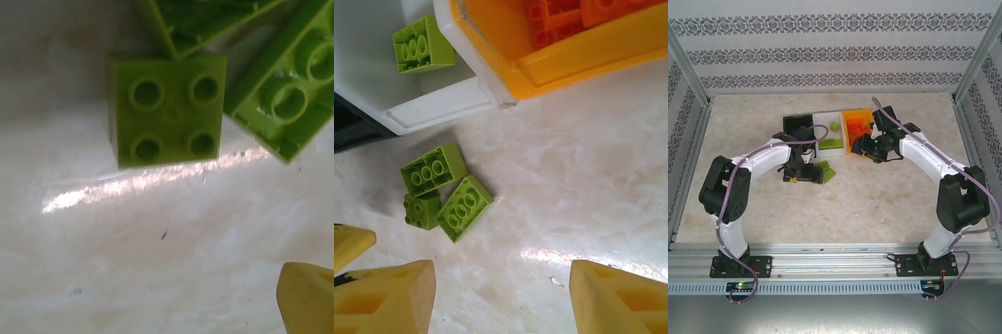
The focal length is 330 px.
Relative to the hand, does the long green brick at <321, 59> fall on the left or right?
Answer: Right
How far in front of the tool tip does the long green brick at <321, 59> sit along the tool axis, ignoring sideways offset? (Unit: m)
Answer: 0.041 m
